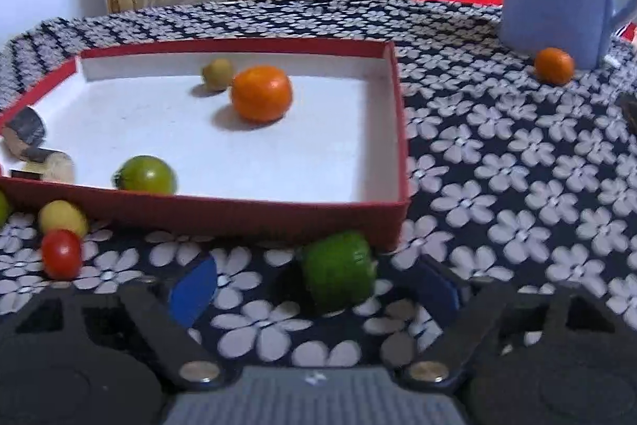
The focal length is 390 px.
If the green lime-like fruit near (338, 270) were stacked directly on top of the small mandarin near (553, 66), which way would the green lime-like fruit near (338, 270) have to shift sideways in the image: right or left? right
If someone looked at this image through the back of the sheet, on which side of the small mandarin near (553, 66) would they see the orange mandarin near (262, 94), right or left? right
